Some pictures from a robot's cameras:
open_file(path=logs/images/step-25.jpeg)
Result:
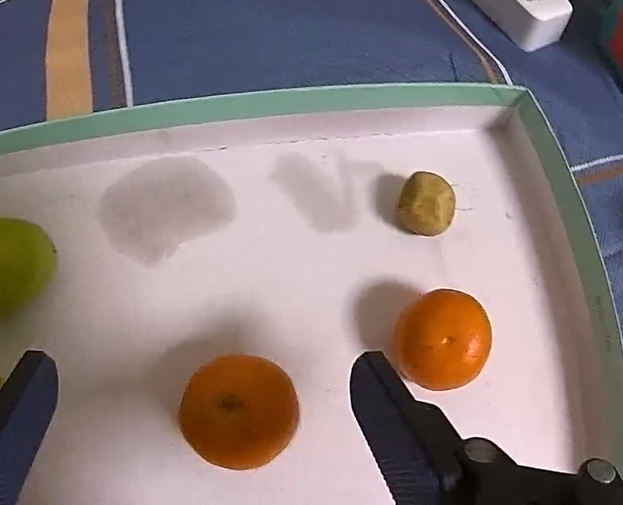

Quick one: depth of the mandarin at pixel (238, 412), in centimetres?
roughly 13.0 cm
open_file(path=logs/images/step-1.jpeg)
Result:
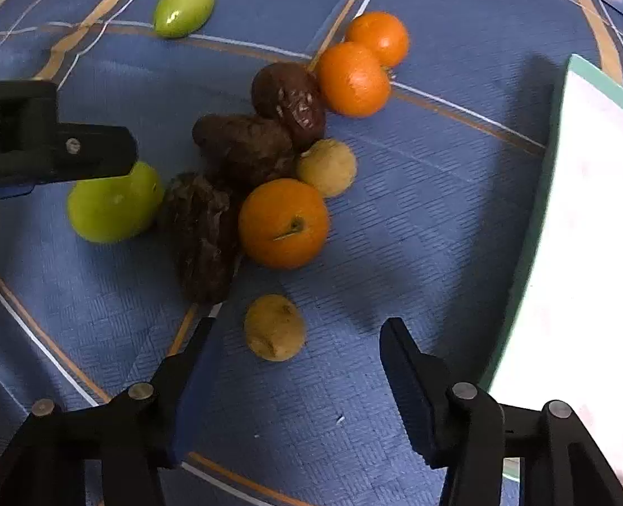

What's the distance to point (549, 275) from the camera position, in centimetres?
roughly 13.4 cm
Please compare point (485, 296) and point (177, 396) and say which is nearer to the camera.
point (177, 396)
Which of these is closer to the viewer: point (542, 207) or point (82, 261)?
point (542, 207)
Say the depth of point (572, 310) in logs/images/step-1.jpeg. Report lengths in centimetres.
roughly 13.0 cm
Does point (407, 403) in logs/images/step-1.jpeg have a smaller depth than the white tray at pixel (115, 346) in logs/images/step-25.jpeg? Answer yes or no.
yes
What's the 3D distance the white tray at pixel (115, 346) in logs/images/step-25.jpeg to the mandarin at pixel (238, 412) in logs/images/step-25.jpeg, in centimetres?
roughly 6.4 cm
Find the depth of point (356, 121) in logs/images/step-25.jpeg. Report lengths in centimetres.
roughly 20.1 cm
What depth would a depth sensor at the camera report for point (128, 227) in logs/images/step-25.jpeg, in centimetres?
roughly 18.2 cm
